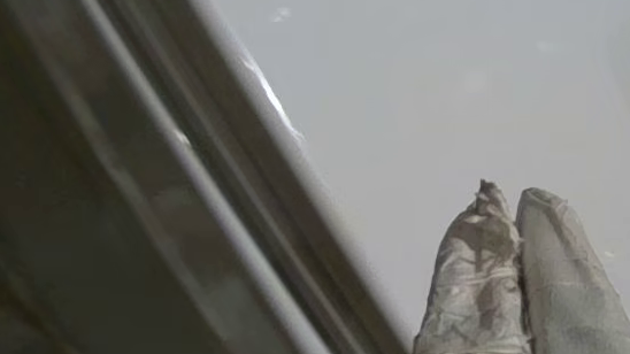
<question>Compared with the spot at column 401, row 48, is the spot at column 289, row 130 farther from the camera? True or false?</question>
<answer>false</answer>
<question>Compared with the spot at column 536, row 83, is the spot at column 420, row 101 farther from the camera? True or false?</question>
<answer>false</answer>
<question>Compared with the spot at column 501, row 123, is the spot at column 263, row 155 farther from the camera? True or false?</question>
<answer>false</answer>
<question>Quick check: how far is the spot at column 536, row 83 from the spot at column 420, row 101? Round it.</question>
<answer>My estimate is 3 inches.</answer>
<question>The spot at column 501, row 123 from the spot at column 401, row 48, distance? Round it.</question>
<answer>It comes to 2 inches.</answer>
<question>So how far away from us is the spot at column 253, row 24 in this picture? Round it.</question>
<answer>Somewhere near 9 inches.</answer>
